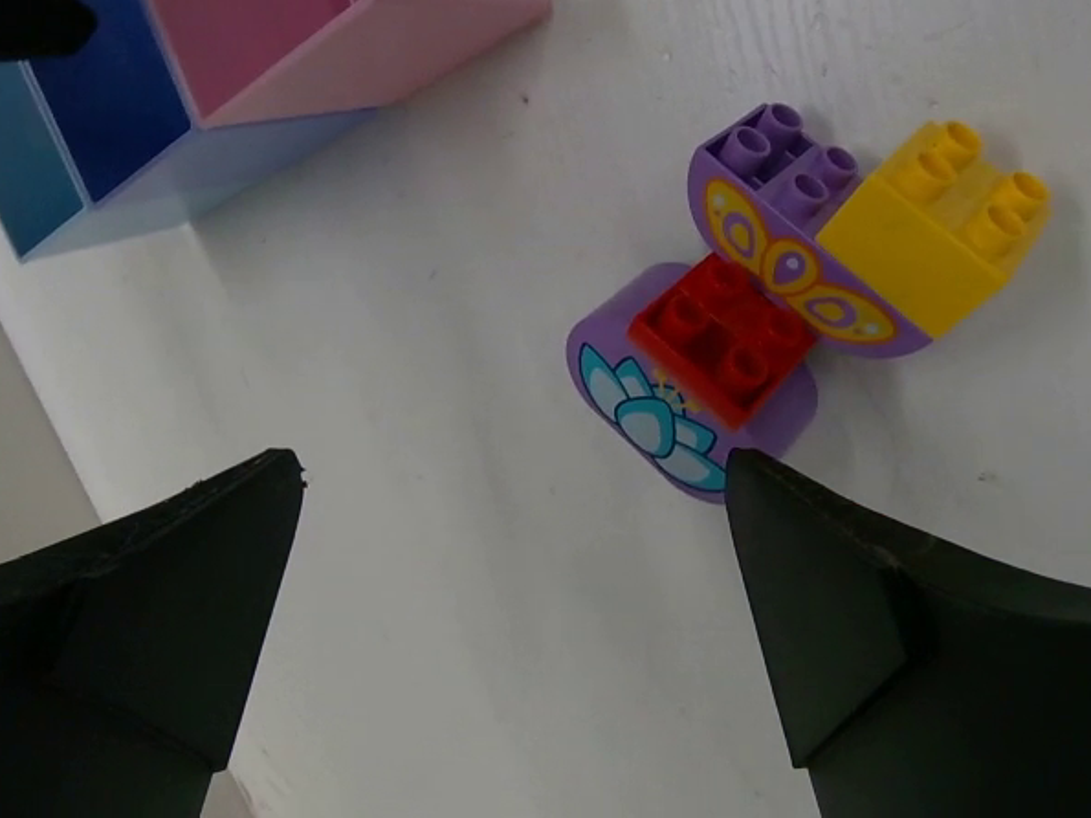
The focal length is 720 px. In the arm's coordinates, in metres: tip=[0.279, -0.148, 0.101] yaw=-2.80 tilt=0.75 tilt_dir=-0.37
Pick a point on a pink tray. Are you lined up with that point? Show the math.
Pink tray: pixel (283, 28)
Spot straight below the gripper: (624, 383)
Offset right in the image ≈ -0.114 m
Offset up in the image ≈ 0.086 m
Image right, in the arm's axes = (cos(yaw), sin(yaw)) = (cos(-2.80), sin(-2.80)) = (-0.942, -0.335)
Image up, in the arm's axes = (-sin(yaw), cos(yaw)) = (0.335, -0.942)
Move = offset right × image right + offset up × image up = -0.114 × (-0.942, -0.335) + 0.086 × (0.335, -0.942) = (0.136, -0.043) m
New position = tip + move = (0.279, -0.148) + (0.136, -0.043) = (0.415, -0.191) m
Distance to move = √(0.136² + (-0.043)²) = 0.143 m
Lined up (within 0.02 m)? 0.143 ≥ 0.02, so no
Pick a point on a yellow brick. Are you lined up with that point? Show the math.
Yellow brick: pixel (939, 226)
Spot straight below the gripper: (624, 383)
Offset right in the image ≈ 0.064 m
Offset up in the image ≈ 0.048 m
Image right, in the arm's axes = (cos(yaw), sin(yaw)) = (cos(-2.80), sin(-2.80)) = (-0.942, -0.335)
Image up, in the arm's axes = (-sin(yaw), cos(yaw)) = (0.335, -0.942)
Move = offset right × image right + offset up × image up = 0.064 × (-0.942, -0.335) + 0.048 × (0.335, -0.942) = (-0.044, -0.067) m
New position = tip + move = (0.279, -0.148) + (-0.044, -0.067) = (0.235, -0.215) m
Distance to move = √((-0.044)² + (-0.067)²) = 0.080 m
Lined up (within 0.02 m)? 0.080 ≥ 0.02, so no
